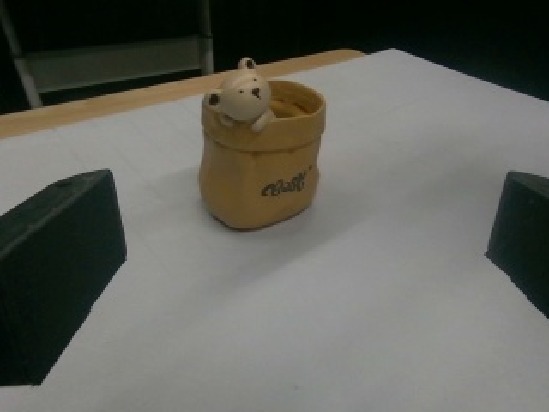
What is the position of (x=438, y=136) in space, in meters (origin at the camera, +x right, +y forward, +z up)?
(0.169, 0.376, 0.071)

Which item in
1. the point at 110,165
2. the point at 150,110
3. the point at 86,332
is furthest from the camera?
the point at 150,110

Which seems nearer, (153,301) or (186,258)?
(153,301)

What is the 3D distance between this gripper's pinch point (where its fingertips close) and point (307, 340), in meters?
0.110

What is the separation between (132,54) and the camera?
1.602 metres

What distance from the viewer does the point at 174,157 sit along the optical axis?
0.320 meters

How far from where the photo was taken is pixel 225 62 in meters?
2.287

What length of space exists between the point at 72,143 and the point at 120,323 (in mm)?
203

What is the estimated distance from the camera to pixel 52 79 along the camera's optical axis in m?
1.473

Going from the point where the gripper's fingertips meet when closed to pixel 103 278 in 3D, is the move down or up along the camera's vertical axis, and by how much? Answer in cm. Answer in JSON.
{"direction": "down", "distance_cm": 2.0}

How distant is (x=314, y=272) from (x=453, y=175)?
0.175 m

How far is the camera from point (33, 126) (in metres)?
0.382

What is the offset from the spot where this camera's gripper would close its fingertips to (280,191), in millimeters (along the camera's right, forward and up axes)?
(-5, 129, 5)

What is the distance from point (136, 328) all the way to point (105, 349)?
0.64 inches

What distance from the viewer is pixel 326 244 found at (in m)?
0.244

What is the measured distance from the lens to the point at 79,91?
1.720 metres

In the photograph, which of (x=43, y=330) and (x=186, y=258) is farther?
(x=186, y=258)

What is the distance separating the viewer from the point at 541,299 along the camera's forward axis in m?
0.073

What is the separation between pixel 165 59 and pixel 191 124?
4.946 ft

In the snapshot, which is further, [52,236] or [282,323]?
[282,323]

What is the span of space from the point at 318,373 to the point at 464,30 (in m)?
1.324

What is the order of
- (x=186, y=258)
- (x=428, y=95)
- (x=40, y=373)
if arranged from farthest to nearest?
(x=428, y=95) > (x=186, y=258) > (x=40, y=373)

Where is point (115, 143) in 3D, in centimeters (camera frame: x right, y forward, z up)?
(-14.0, 33.3, 5.5)

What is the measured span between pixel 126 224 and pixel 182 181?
59 millimetres

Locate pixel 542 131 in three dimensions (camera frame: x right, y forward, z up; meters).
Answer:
(0.300, 0.401, 0.083)

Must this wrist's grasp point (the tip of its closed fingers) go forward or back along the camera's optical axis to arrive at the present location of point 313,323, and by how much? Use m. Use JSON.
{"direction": "forward", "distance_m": 0.089}

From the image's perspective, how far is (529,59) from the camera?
104.8 centimetres
